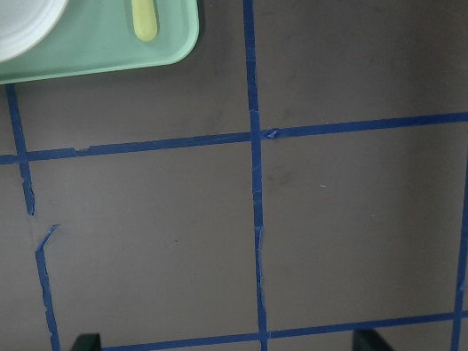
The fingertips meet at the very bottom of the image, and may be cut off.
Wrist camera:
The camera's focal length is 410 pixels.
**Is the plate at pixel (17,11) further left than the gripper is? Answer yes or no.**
yes

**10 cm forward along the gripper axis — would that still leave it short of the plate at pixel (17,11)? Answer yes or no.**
yes

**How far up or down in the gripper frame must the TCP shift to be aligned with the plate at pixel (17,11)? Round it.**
Just 20 cm up.

